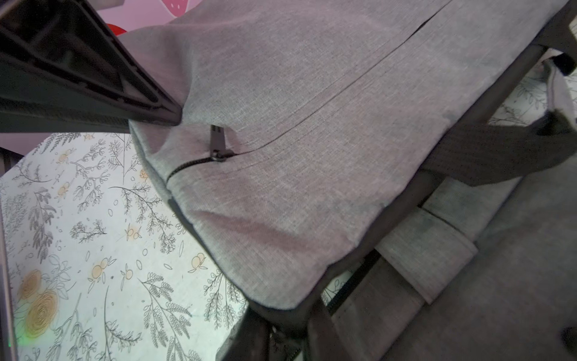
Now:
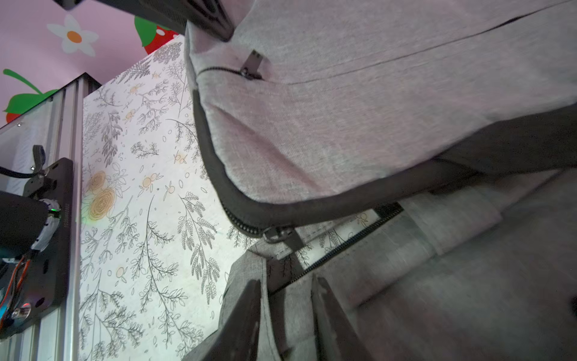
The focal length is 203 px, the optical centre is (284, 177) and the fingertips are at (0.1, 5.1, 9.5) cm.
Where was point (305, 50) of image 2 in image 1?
[262, 107]
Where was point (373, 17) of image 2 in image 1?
[311, 54]
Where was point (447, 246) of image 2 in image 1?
[435, 292]
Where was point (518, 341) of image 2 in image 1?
out of view
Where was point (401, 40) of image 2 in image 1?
[343, 69]
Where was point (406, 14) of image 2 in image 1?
[338, 43]
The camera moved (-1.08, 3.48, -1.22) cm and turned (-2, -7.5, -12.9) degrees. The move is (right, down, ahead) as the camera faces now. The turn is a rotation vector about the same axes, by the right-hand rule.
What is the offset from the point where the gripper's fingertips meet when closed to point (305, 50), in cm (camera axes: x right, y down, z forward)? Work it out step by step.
Same point in image 1: (262, 107)
Lens distortion: small, but non-square pixels can throw off triangulation
Depth by eye ~ 13.8 cm
Right of the camera ~ 1.4 cm
Down from the camera ~ -8.1 cm
Offset = (right, down, depth) - fingertips = (1.4, -8.1, 13.8) - (0.1, 5.1, 9.5) = (1.3, -13.2, 4.3) cm
If I closed now, would that point be between the fingertips? no
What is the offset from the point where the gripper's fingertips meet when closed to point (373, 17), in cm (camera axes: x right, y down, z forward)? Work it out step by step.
Same point in image 1: (311, 54)
Lens distortion: small
Without the rotation = (311, 54) rotated by (2, 7.5, 12.9) degrees = (369, 52)
Shift in y = 52 - 17 = 35 px
Pixels from centre = 52 - 177 = -125 px
Depth = (focal length * move down - pixels from centre * move ahead) / shift = (203 * 3.48 - (-125) * (-1.22)) / 35 = (706.44 - 152.5) / 35 = 553.94 / 35 = 15.8 cm
Right of the camera ~ 6.9 cm
Down from the camera ~ -11.7 cm
Offset = (right, down, depth) - fingertips = (6.9, -11.7, 15.8) - (0.1, 5.1, 9.5) = (6.8, -16.8, 6.3) cm
If I closed now, would that point be between the fingertips? no
